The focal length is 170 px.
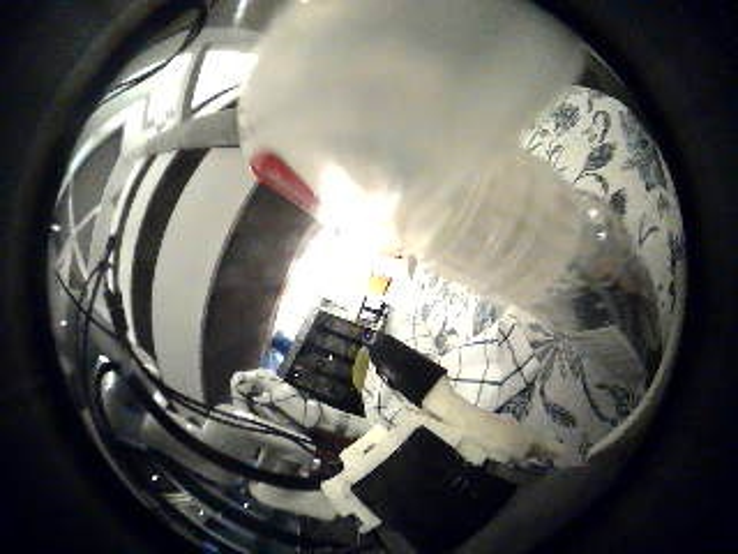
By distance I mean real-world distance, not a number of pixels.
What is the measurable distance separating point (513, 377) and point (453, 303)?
0.793 ft

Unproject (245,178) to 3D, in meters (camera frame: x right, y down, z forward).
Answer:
(-1.276, -1.000, 1.474)

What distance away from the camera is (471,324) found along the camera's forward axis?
280 mm

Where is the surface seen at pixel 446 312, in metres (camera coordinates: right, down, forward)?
(0.189, 0.093, 0.388)

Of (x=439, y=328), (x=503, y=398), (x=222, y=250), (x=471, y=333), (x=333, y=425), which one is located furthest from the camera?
(x=222, y=250)

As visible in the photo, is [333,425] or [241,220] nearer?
[333,425]

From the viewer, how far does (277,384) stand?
1.867ft

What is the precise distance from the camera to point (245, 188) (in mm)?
1462

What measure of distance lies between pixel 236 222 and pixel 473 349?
199.9cm

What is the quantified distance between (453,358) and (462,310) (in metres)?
0.110

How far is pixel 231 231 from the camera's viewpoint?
4.693ft

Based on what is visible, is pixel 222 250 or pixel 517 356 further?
pixel 222 250

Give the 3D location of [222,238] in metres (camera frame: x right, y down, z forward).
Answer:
(-1.404, -0.338, 1.389)

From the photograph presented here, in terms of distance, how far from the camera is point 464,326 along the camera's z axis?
0.298 m

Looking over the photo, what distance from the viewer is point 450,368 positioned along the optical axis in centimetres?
25.1

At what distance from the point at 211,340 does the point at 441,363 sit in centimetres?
237.5

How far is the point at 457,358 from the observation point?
0.246 metres

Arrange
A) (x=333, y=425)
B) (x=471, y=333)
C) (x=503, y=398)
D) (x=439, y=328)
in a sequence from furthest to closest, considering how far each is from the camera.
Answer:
(x=333, y=425)
(x=439, y=328)
(x=471, y=333)
(x=503, y=398)

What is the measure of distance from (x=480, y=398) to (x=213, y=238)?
6.986 ft

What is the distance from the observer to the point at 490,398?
149 millimetres

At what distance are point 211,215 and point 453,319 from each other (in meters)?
2.217

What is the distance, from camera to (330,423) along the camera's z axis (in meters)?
0.539

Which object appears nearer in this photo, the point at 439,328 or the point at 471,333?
the point at 471,333
